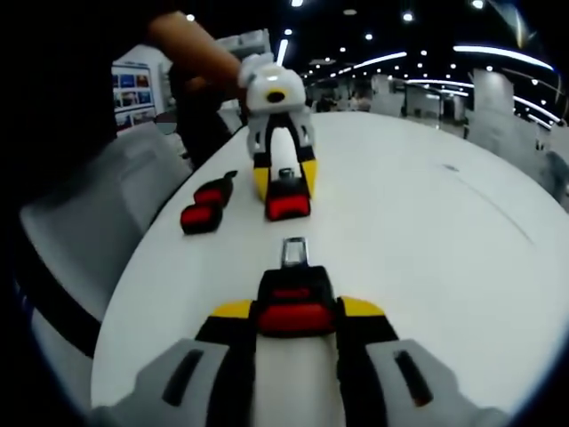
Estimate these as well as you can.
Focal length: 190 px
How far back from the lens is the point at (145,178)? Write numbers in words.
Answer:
two hundred ninety-four millimetres
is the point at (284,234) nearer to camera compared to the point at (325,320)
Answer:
no
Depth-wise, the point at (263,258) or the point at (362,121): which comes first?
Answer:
the point at (263,258)
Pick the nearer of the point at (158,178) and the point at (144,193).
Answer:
the point at (144,193)
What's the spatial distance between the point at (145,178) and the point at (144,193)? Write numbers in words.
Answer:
thirty-eight millimetres
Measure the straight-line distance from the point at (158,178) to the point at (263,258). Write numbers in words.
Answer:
three hundred thirty-six millimetres
